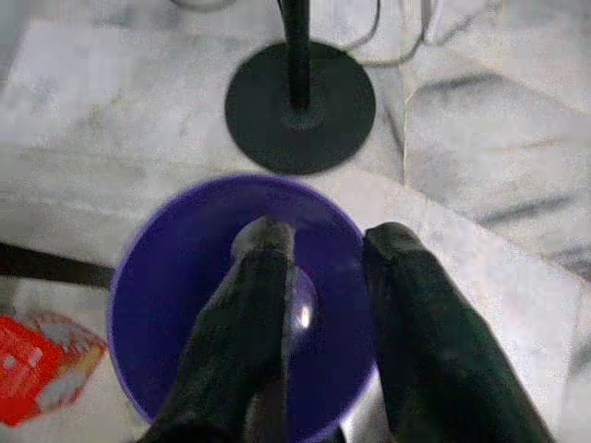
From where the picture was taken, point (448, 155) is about 686 mm away.
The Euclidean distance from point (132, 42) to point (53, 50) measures 164 mm.
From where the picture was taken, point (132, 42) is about 770 mm away.
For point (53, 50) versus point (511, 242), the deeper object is point (53, 50).
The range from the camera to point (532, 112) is 706 mm.
